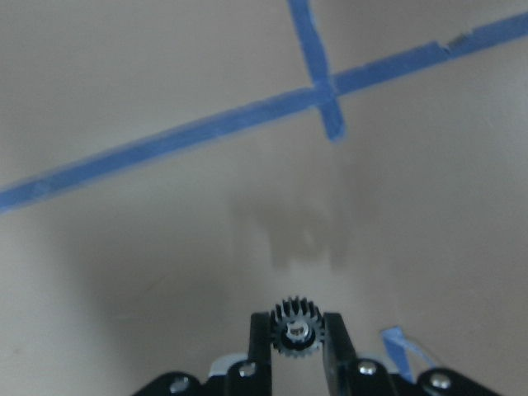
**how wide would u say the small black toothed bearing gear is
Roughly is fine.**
roughly 20 mm

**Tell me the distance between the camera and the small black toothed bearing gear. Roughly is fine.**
roughly 145 mm

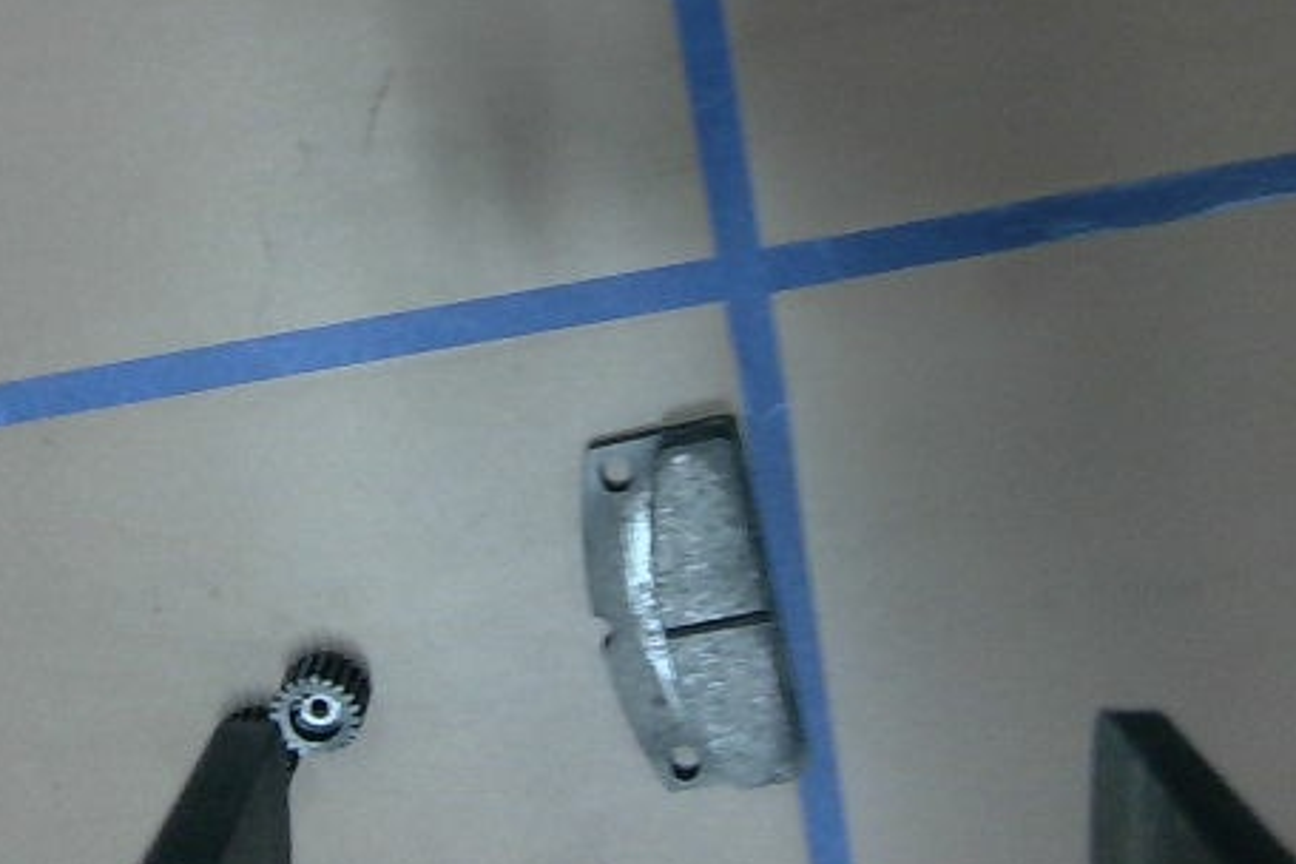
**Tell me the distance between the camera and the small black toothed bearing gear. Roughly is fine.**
roughly 311 mm

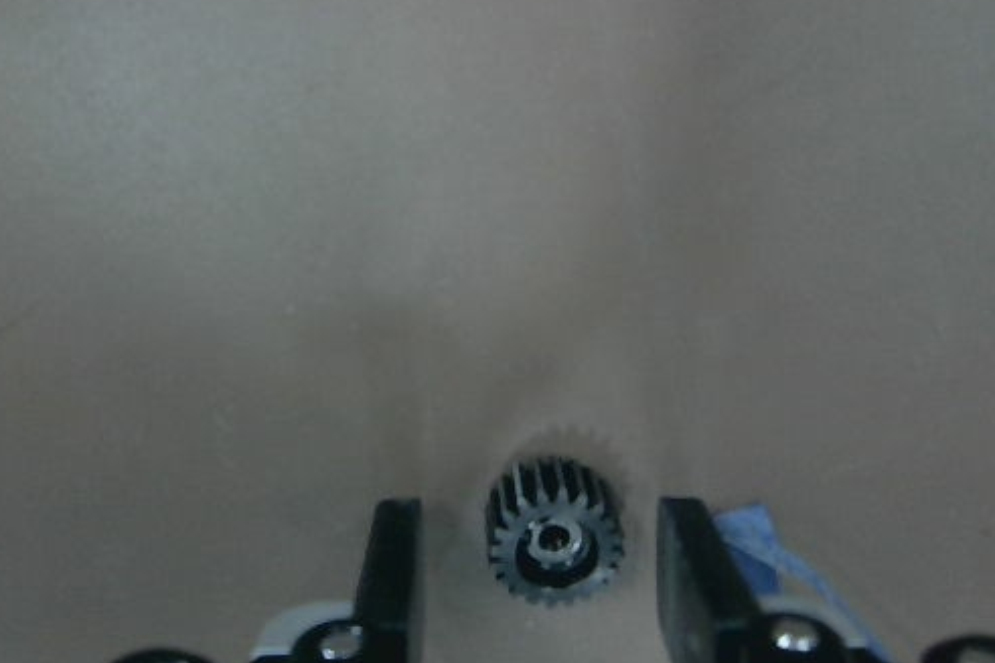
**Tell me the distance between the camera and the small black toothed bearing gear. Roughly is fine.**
roughly 149 mm

